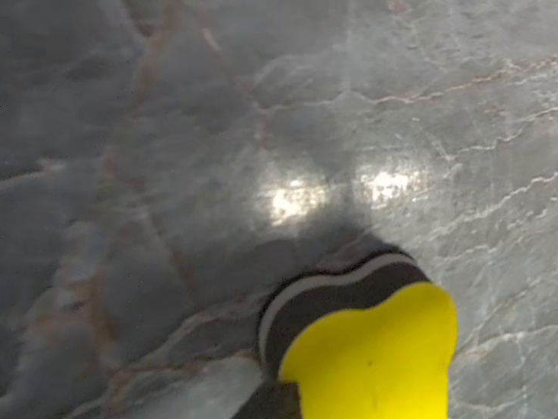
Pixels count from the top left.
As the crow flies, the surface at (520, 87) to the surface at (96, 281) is 101 mm.
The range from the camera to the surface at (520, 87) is 122 mm.
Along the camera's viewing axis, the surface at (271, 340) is 111 mm out.
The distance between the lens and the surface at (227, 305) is 116 mm.
